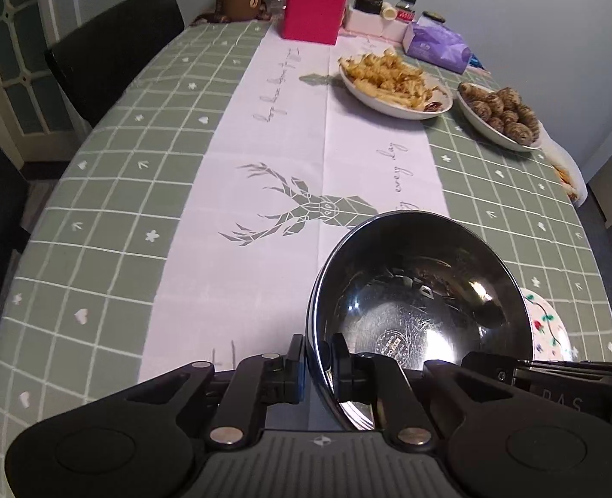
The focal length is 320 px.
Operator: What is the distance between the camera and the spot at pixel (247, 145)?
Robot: 38 cm, roughly.
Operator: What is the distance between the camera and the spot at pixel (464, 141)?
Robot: 46 cm, roughly.
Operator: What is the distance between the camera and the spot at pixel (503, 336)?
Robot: 16 cm, roughly.
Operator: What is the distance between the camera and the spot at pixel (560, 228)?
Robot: 39 cm, roughly.
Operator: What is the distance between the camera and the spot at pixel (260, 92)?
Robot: 45 cm, roughly.
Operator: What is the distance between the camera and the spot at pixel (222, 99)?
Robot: 43 cm, roughly.
